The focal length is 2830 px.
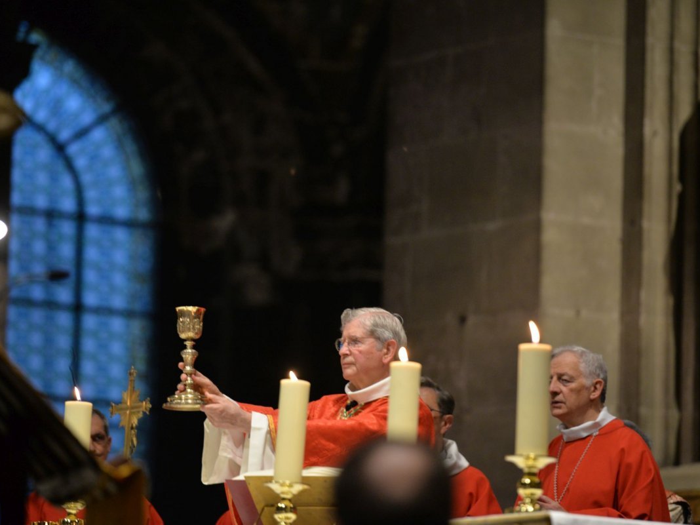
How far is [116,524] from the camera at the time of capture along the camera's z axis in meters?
6.40

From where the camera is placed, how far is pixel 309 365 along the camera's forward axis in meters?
26.5

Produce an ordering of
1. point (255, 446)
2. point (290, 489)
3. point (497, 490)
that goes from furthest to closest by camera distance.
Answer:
1. point (497, 490)
2. point (255, 446)
3. point (290, 489)

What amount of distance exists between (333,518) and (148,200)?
59.8ft

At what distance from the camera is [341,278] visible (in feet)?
88.3

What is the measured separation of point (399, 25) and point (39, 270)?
7.84 m

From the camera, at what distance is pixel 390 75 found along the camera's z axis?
18.4m

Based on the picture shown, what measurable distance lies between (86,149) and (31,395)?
20686 millimetres

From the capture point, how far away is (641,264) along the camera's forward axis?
623 inches

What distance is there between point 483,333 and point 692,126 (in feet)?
5.56

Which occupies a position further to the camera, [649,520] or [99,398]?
[99,398]

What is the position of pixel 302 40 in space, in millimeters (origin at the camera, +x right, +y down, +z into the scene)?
(-454, -2118, 27013)

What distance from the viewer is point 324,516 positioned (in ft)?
29.0

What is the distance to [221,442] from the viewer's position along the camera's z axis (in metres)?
10.6

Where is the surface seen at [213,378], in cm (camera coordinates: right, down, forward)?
(-125, 106, 2590)

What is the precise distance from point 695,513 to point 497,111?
3441 millimetres

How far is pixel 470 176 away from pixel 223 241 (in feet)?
32.6

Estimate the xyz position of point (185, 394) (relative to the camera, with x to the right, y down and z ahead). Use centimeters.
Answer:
(-53, 42, 911)

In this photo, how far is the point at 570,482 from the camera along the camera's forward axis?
1143 centimetres

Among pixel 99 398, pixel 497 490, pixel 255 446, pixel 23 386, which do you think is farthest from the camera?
pixel 99 398

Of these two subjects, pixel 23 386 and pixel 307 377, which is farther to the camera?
pixel 307 377

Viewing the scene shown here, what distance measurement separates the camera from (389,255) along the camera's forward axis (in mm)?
17843

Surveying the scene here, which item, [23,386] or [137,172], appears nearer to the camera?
[23,386]
